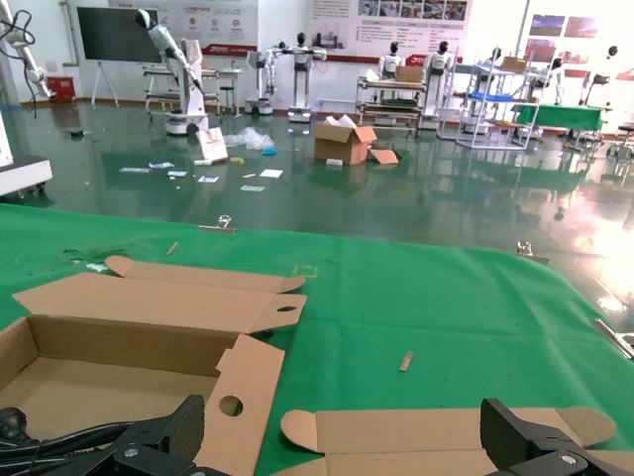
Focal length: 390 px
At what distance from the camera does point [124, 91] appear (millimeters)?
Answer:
5811 millimeters
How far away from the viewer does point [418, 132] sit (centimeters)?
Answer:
551.2 centimeters
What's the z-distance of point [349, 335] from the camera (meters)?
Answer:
0.485 meters
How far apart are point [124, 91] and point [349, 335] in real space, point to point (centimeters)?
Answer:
654.6 centimeters
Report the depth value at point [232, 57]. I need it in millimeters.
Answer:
5517 millimeters
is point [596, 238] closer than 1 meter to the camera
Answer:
no
